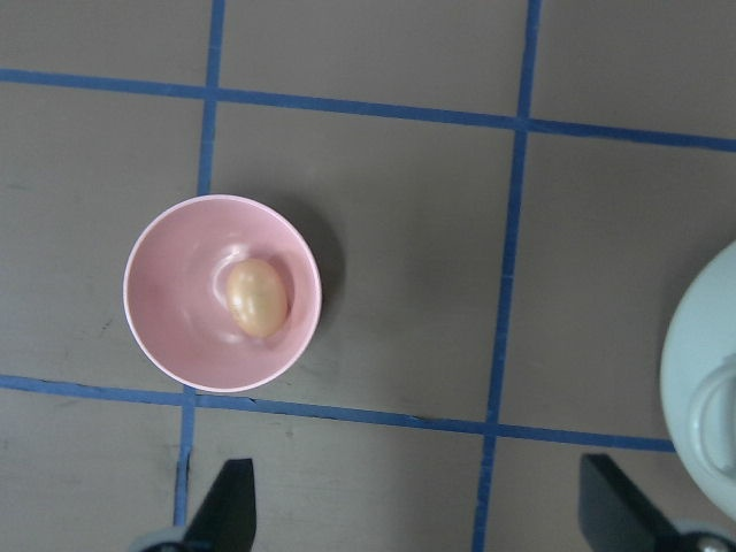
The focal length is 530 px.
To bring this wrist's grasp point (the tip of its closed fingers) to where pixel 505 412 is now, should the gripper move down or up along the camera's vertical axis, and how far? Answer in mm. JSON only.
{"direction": "down", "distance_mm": 50}

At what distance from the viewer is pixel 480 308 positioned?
0.42m

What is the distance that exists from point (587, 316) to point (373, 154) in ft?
0.69

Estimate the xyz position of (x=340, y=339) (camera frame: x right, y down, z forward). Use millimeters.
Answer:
(-25, 51, 420)

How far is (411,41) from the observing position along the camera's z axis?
16.01 inches

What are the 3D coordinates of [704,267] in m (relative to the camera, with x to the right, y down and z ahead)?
(0.258, -0.006, 0.413)

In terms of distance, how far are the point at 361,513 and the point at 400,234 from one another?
226 millimetres

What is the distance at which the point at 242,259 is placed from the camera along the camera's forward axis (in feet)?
1.35

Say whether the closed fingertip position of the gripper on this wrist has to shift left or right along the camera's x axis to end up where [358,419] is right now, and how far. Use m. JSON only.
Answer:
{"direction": "left", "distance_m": 0.024}

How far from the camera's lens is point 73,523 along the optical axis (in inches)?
16.90

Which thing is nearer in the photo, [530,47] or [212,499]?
[212,499]

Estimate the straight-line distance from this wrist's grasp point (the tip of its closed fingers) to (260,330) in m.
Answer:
0.26

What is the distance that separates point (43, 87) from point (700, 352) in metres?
0.52

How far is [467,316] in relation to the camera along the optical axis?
0.42 meters

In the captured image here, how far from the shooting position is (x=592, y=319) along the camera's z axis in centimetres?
41.6

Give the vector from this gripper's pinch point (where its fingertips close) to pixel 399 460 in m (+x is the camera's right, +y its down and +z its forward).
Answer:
(0.009, 0.089, 0.263)

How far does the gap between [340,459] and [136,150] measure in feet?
0.96

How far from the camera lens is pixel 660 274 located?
41.3cm

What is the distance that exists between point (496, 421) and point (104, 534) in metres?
0.33

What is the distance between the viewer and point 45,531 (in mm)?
430

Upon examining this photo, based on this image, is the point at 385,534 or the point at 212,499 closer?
the point at 212,499

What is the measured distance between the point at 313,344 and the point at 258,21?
25.3 cm

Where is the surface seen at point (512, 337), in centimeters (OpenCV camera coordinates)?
(10.9, 4.9, 41.7)

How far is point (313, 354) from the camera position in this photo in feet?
1.38

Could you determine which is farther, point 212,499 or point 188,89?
point 188,89
